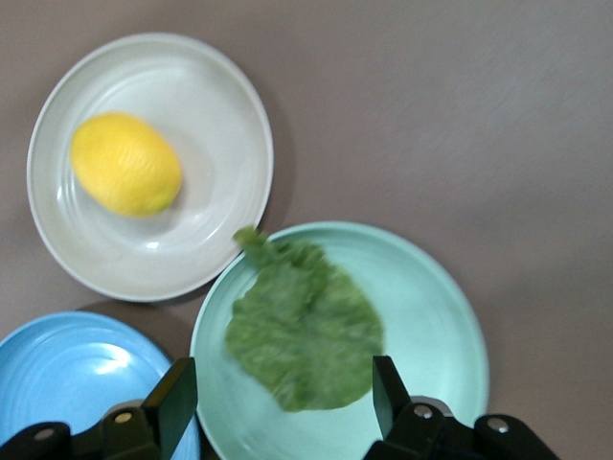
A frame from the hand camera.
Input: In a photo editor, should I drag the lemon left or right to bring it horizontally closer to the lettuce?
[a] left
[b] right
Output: b
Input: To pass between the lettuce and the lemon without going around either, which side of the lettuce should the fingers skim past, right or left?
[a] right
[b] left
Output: b
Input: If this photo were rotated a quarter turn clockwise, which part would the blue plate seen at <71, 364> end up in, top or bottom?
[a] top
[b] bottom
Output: a
